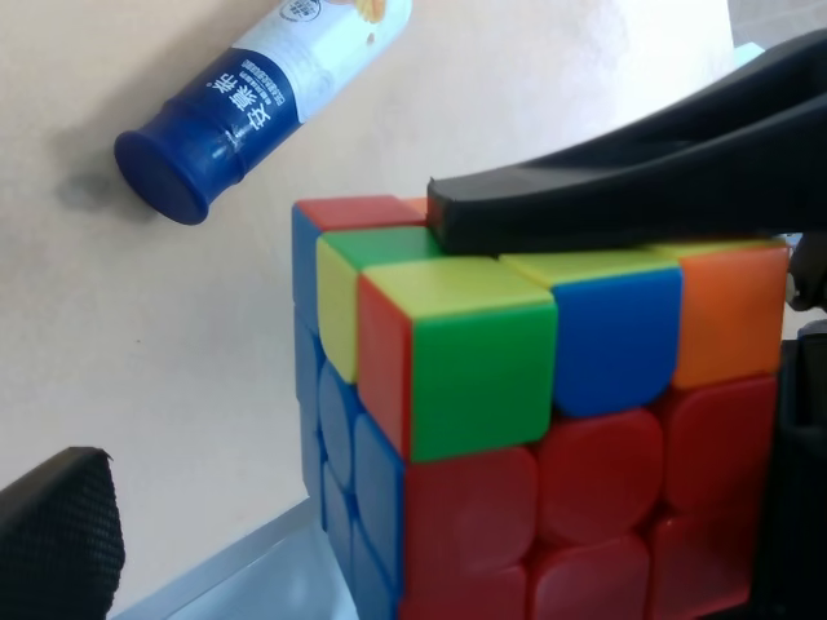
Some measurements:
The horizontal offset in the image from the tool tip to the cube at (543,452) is 1.3 cm to the right.
